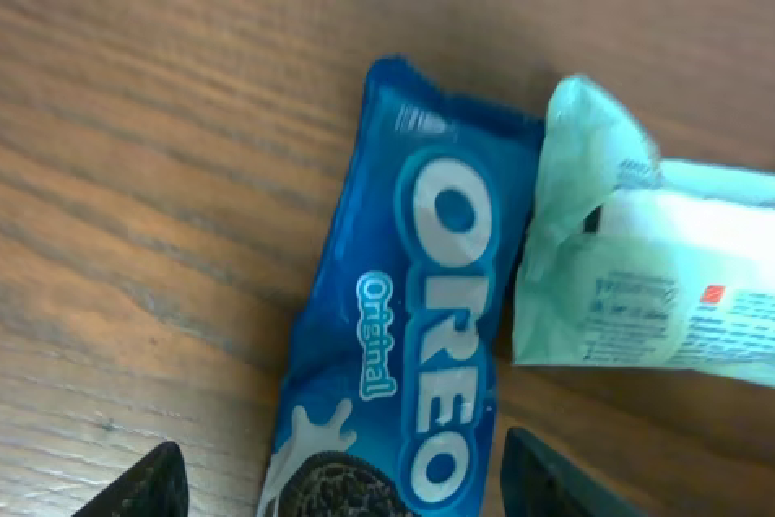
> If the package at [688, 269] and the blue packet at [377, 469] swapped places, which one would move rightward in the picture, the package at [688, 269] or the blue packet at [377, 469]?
the blue packet
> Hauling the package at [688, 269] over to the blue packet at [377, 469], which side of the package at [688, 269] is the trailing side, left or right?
right
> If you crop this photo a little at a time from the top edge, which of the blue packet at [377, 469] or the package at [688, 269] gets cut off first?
the package
